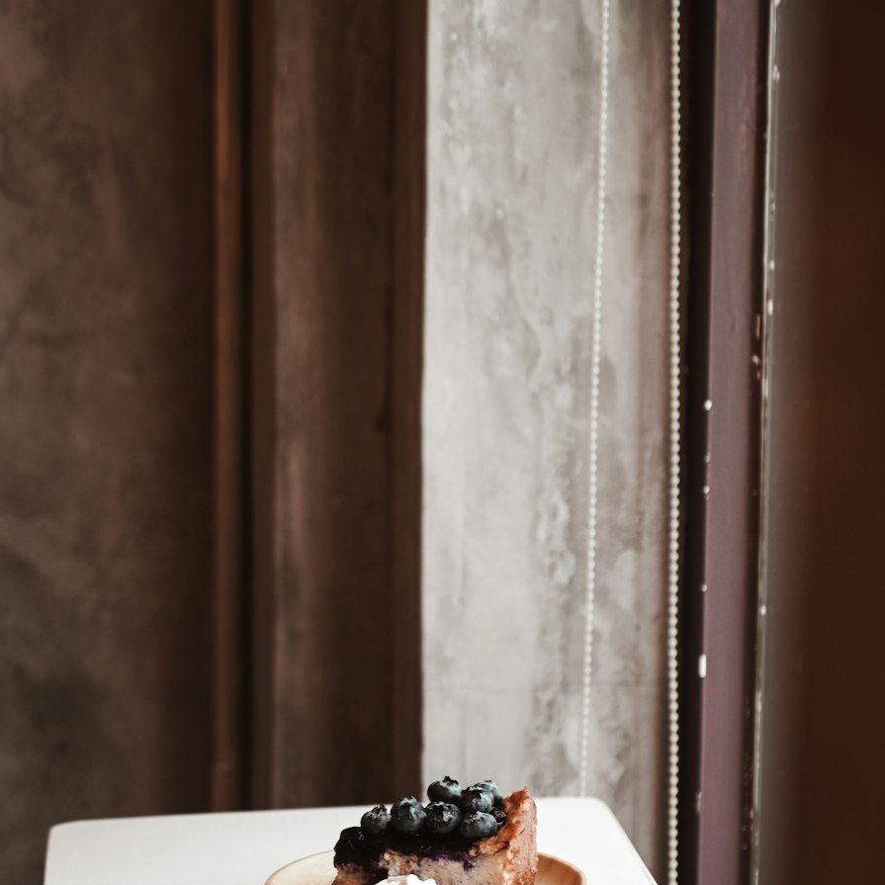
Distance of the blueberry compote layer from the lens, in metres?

Roughly 1.036 m from the viewpoint.

